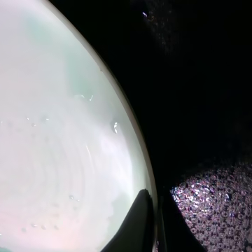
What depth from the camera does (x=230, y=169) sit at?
0.281 ft

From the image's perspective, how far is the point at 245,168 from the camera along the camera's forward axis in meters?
0.083

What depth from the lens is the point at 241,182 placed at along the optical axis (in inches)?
3.39

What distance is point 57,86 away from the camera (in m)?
0.100

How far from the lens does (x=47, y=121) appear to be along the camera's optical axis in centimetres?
11.0

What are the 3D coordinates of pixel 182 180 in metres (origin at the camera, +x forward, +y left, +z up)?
(0.096, -0.025, -0.024)

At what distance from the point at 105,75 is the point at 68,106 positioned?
2.4 cm

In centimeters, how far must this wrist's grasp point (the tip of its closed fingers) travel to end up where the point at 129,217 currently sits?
2.7

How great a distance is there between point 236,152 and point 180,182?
0.090ft

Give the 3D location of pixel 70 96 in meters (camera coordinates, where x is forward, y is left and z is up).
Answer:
(0.100, 0.023, 0.013)

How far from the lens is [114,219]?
0.384 feet

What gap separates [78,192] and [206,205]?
0.206 feet

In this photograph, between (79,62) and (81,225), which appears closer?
(79,62)

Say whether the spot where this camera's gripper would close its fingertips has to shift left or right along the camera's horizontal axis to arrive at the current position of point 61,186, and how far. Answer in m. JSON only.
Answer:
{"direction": "left", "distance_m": 0.043}

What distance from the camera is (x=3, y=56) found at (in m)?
0.103

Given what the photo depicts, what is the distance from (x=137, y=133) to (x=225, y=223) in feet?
0.185

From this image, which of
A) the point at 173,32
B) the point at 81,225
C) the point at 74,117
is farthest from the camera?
the point at 81,225

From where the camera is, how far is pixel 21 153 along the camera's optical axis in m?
0.123

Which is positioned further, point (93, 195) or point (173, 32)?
point (93, 195)

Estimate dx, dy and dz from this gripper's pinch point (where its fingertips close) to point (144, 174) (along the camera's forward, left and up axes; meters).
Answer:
(0.007, 0.002, 0.013)

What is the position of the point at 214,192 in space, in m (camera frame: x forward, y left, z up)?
(0.092, -0.037, -0.028)

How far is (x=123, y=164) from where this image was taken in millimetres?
103

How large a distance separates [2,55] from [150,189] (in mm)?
86

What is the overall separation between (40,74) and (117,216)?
7.7cm

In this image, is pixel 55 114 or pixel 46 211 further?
pixel 46 211

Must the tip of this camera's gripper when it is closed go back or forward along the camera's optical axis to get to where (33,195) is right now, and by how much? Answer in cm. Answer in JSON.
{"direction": "forward", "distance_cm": 3.7}

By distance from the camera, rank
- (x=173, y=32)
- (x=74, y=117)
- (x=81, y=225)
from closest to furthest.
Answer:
(x=173, y=32) → (x=74, y=117) → (x=81, y=225)
